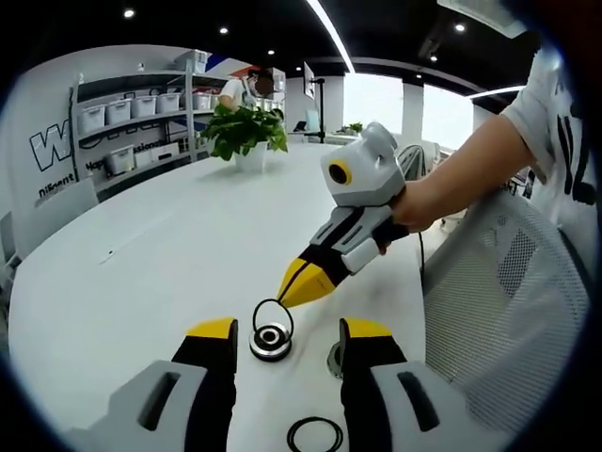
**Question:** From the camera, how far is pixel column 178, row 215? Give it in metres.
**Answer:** 0.458

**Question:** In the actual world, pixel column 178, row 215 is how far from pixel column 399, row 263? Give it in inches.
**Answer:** 20.4

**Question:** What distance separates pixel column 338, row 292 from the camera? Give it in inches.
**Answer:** 10.0

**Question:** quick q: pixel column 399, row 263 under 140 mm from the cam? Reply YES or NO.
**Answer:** NO

